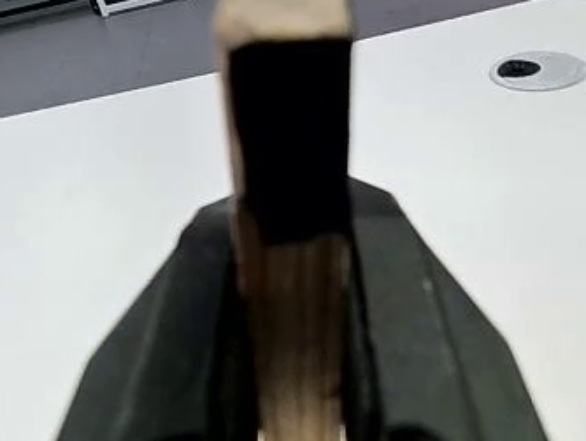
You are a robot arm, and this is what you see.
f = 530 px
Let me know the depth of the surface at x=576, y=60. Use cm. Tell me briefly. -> The camera sees the surface at x=576, y=60 at a depth of 33.6 centimeters.
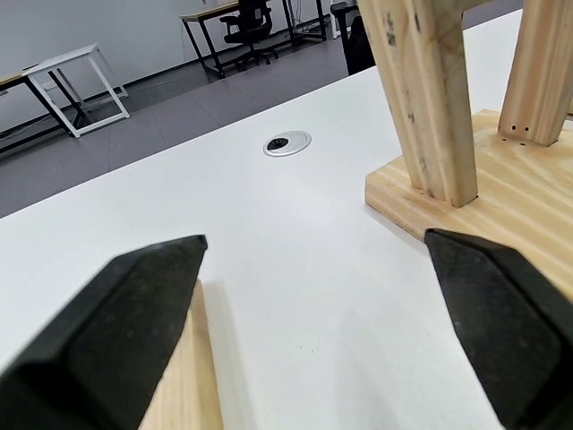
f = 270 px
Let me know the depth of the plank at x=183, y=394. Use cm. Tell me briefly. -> The camera sees the plank at x=183, y=394 at a depth of 13.7 centimeters.
